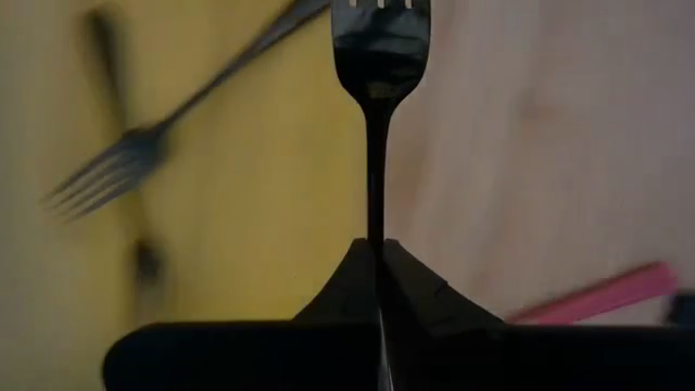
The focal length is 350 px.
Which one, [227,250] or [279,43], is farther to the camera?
[227,250]

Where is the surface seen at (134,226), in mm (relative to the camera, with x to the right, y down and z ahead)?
(-140, 18, 226)

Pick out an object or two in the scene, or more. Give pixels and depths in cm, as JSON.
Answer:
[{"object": "dark fork", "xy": [379, 65], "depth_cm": 9.2}]

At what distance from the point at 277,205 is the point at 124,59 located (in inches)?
5.00

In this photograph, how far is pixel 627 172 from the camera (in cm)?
22.2

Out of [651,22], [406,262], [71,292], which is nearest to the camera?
[406,262]

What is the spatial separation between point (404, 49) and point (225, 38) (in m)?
0.157

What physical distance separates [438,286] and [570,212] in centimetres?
19.6

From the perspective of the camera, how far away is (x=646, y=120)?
217 millimetres

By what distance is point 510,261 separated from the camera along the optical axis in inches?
9.12

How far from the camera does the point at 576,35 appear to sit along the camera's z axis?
0.209 m

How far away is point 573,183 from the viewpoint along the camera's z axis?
0.732ft

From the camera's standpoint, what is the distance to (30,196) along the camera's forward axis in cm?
22.4

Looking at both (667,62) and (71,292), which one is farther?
(71,292)

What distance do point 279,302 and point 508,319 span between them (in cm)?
15.6

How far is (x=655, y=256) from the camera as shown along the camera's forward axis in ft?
0.759

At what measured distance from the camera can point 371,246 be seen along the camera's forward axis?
3.93 inches

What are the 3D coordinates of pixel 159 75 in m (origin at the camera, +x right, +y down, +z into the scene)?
(-0.116, -0.075, 0.211)
